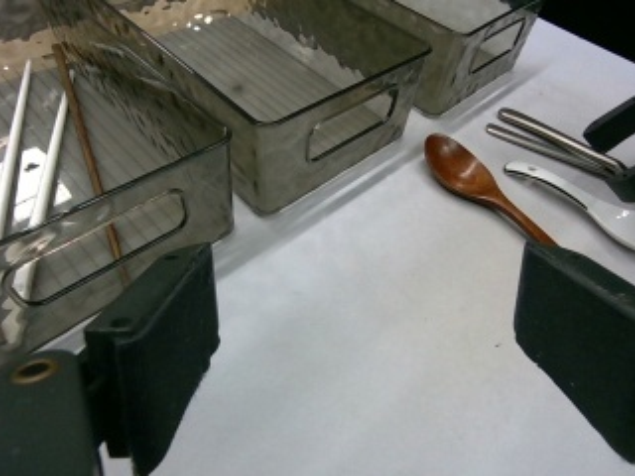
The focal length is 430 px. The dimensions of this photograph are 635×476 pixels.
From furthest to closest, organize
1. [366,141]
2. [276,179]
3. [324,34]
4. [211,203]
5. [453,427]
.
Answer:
[324,34] > [366,141] > [276,179] > [211,203] > [453,427]

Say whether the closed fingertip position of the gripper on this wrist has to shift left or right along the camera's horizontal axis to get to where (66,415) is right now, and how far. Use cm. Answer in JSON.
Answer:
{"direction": "left", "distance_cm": 4.5}

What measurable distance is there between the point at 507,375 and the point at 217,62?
34.6 centimetres

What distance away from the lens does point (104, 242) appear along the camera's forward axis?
261 millimetres

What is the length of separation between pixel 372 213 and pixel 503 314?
0.107 meters

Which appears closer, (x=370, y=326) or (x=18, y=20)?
(x=370, y=326)

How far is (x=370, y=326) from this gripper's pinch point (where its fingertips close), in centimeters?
14.1

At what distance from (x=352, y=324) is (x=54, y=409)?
0.653ft

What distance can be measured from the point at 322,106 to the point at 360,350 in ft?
0.455

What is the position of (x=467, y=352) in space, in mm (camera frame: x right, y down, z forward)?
(85, 65, 241)

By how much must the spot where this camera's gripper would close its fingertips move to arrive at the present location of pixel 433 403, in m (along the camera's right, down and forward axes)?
(0.047, 0.079, 0.108)

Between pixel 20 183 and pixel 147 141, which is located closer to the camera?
pixel 20 183

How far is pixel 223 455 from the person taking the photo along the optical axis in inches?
7.81

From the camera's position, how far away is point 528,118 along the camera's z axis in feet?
1.234

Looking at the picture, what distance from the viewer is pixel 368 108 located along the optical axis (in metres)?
0.368

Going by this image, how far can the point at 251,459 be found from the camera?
199 millimetres

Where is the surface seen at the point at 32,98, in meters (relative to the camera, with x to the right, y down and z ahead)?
(-0.219, -0.108, 0.338)

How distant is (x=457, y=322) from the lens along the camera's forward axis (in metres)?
0.252

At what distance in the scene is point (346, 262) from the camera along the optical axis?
0.892 feet

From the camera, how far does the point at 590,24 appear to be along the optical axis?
62.8cm

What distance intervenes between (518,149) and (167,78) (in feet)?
0.922

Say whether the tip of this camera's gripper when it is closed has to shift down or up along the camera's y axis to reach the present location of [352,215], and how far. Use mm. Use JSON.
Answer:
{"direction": "up", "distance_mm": 23}

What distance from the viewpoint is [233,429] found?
20.6 centimetres

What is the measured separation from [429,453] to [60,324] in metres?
0.193

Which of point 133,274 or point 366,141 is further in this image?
point 366,141

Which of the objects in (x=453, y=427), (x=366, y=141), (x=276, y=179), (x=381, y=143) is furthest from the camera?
(x=381, y=143)

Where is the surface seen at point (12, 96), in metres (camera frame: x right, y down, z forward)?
(-0.234, -0.109, 0.338)
